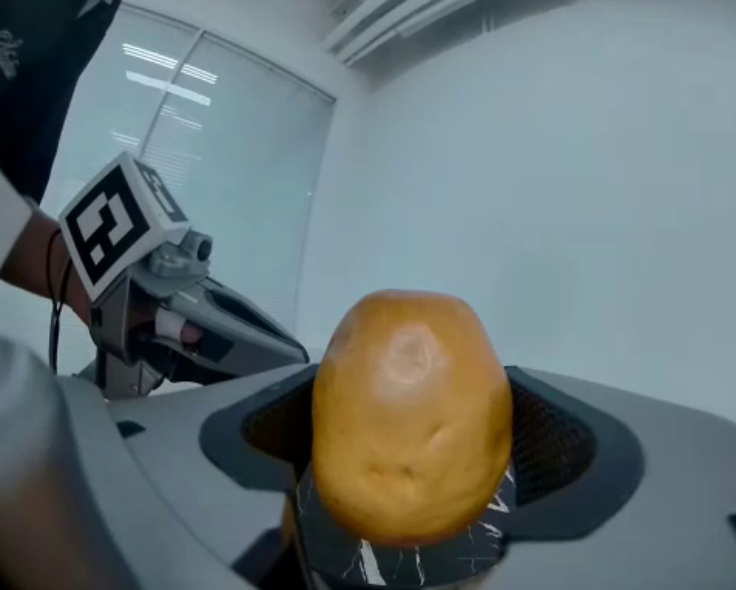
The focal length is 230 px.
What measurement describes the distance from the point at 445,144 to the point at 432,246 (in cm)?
56.0

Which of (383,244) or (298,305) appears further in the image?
(298,305)

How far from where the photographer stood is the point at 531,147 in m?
0.683

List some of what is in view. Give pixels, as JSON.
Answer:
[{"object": "potato", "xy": [411, 434]}]

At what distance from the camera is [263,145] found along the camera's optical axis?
4.251ft

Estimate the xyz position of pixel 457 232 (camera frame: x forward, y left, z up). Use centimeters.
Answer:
(97.7, -40.3, 28.0)

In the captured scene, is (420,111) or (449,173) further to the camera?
(420,111)

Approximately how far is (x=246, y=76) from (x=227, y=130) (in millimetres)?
407

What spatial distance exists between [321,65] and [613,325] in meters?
2.352

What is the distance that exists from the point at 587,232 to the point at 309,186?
163.3 cm

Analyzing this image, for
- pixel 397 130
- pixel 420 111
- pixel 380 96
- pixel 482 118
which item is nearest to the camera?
pixel 482 118

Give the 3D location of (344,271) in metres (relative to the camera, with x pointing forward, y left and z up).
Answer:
(1.557, 0.155, 0.155)

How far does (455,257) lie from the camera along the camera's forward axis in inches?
38.76

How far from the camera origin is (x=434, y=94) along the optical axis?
1045 millimetres

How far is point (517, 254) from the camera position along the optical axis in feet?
2.533

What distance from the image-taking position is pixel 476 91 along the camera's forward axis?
84.6 cm

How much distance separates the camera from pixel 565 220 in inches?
24.35

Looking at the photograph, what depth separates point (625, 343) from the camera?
47.6cm
